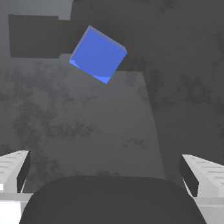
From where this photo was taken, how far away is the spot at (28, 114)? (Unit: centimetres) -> The camera is 42.5cm from the spot at (28, 114).
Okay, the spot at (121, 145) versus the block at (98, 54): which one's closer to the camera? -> The block at (98, 54) is nearer the lens.
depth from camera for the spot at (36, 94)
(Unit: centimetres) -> The camera is 41.3cm from the spot at (36, 94).
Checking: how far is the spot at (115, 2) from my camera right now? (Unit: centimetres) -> Maybe 36.8cm.
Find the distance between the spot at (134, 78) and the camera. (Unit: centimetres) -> The depth is 41.2cm.
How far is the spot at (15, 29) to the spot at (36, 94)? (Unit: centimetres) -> It's about 9.0cm.
